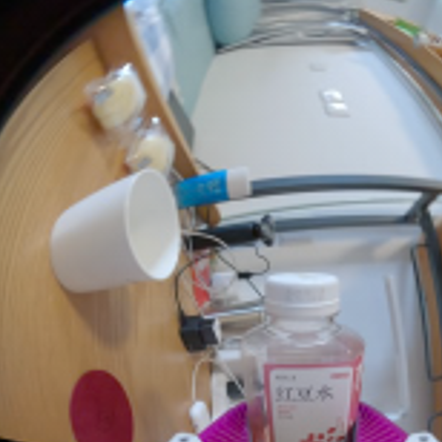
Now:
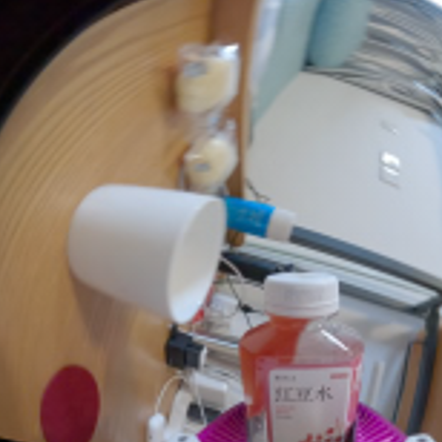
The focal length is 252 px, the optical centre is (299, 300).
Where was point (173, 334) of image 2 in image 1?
[183, 320]
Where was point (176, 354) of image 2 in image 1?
[192, 337]
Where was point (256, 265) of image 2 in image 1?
[234, 229]
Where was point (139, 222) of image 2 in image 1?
[97, 213]
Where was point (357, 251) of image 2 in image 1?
[322, 179]
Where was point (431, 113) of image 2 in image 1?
[355, 42]
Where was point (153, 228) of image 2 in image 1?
[107, 210]
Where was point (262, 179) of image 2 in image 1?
[217, 158]
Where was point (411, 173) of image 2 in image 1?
[356, 99]
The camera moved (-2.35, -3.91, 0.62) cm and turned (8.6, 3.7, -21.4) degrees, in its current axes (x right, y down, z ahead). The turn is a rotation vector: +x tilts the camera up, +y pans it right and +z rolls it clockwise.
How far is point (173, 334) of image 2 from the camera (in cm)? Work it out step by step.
Match in image 1: (183, 320)
Lens distortion: too large to triangulate
Estimated depth ≈ 32.7 cm
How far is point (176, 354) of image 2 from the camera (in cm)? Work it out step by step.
Match in image 1: (192, 337)
Lens distortion: too large to triangulate
Estimated depth ≈ 31.9 cm
